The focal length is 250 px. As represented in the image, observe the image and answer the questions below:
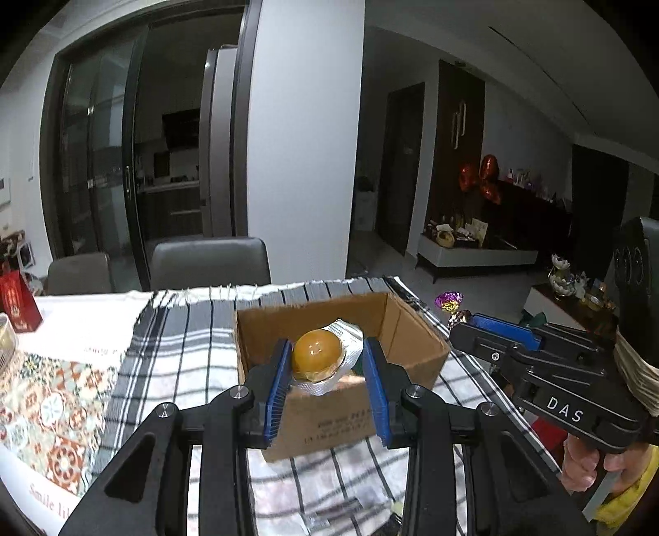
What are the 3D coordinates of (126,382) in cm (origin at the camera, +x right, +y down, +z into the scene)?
(-36.4, 18.5, 32.7)

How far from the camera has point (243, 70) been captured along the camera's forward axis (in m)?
0.911

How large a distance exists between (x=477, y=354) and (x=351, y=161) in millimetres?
1359

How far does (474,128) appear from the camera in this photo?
1.984 meters

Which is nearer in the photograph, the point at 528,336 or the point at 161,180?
the point at 528,336

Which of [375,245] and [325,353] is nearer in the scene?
[325,353]

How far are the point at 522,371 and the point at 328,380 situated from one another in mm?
97

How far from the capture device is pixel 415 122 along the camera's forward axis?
2.318m

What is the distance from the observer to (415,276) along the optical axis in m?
2.450

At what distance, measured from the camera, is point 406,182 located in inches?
107.18

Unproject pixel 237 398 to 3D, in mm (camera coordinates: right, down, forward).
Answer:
(-29, 38, 73)

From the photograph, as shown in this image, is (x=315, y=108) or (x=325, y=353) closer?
(x=325, y=353)

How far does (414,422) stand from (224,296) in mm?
619

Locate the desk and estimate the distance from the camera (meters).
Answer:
(185, 355), 0.418 meters

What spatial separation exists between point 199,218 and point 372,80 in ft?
9.934

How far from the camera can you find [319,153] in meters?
1.232

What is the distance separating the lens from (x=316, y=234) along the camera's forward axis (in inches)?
57.33

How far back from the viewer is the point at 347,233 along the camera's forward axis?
1.496 metres
